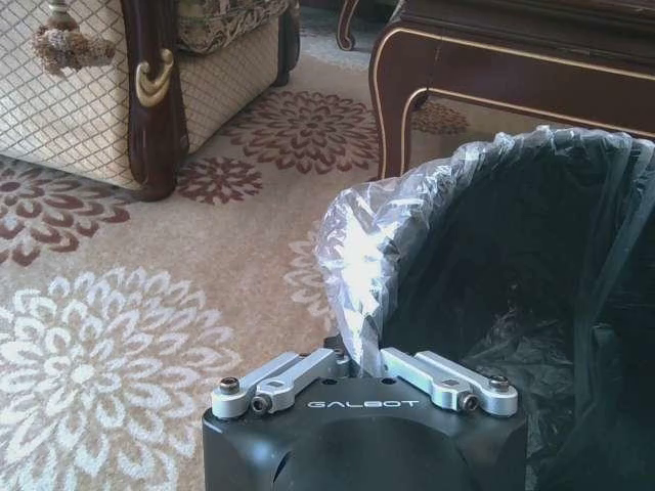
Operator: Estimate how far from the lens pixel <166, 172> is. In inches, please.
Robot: 35.4 in
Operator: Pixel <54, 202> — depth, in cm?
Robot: 88.4 cm
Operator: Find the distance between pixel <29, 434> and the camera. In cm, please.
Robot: 53.2 cm
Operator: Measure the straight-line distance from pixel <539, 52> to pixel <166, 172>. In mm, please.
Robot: 775 mm
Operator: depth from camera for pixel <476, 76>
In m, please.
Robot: 0.743 m
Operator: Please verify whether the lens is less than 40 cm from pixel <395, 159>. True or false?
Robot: False
